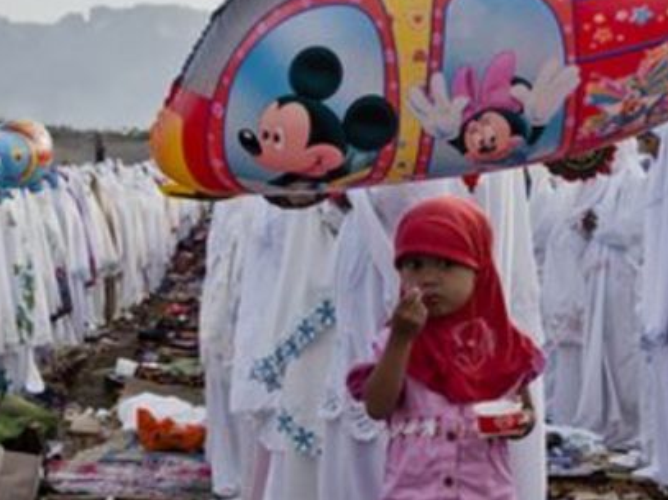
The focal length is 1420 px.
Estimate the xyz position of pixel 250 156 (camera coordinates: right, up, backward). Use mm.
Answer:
(-165, 186, -2894)

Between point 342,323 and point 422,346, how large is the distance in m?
0.78

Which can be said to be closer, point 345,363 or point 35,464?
point 345,363

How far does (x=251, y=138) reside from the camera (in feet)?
9.43

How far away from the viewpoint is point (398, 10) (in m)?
2.80

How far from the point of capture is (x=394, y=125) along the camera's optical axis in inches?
112

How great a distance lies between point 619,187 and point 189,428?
11.1ft

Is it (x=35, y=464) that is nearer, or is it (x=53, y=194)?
(x=35, y=464)

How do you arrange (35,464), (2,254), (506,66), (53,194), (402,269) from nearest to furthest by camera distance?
(506,66)
(402,269)
(35,464)
(2,254)
(53,194)

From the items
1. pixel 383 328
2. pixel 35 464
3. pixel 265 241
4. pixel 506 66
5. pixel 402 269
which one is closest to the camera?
pixel 506 66

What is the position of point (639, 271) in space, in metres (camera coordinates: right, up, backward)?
(2.07, -0.14, -9.53)

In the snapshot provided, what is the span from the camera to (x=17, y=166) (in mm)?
9972

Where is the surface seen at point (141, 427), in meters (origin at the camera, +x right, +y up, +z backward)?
(-1.22, -1.13, -9.19)

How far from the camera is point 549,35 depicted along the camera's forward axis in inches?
110

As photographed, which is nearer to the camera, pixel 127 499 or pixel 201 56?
pixel 201 56

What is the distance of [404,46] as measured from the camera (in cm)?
281

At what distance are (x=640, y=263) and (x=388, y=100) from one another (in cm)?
693

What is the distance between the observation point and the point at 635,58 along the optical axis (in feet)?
9.27

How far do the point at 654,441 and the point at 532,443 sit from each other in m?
4.86

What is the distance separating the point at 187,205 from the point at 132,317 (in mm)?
13767

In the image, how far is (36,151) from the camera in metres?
10.4

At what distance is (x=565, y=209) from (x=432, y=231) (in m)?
7.86

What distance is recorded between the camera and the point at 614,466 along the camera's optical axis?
880 cm
